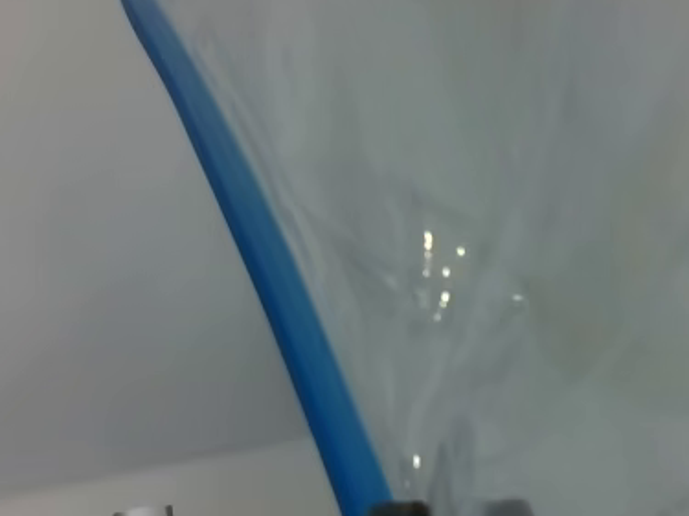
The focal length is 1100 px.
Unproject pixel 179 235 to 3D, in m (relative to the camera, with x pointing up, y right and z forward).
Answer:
(0.014, -0.104, 0.707)

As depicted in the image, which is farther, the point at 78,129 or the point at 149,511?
the point at 149,511

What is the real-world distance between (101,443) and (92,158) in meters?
0.197

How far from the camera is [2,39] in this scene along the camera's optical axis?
64.8 centimetres

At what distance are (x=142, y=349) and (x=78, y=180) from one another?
0.394 ft

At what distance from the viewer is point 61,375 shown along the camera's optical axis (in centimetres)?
72.3

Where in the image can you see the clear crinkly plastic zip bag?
[559,202]

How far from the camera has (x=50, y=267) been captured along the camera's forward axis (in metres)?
0.695

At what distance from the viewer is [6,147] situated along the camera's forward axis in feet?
2.185

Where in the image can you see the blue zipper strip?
[265,278]

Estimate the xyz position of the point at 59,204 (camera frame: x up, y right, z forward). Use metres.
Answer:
(0.032, -0.171, 0.684)

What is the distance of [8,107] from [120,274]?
12.0cm

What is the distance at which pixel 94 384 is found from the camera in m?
0.732

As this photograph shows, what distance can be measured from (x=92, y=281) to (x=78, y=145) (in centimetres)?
8.7

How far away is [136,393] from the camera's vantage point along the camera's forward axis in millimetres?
741

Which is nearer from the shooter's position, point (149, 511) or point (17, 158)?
point (17, 158)

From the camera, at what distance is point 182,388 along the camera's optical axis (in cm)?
74.8

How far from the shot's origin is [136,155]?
684mm
